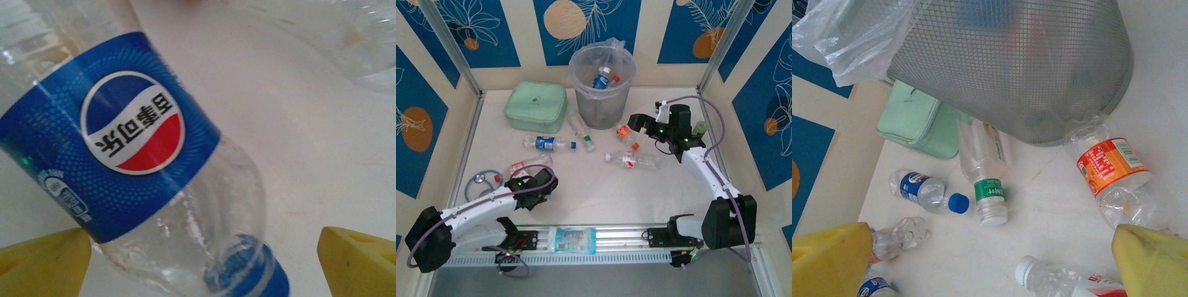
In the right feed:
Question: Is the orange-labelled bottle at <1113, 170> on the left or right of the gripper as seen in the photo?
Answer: right

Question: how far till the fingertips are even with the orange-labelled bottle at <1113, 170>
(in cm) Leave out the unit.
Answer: 12

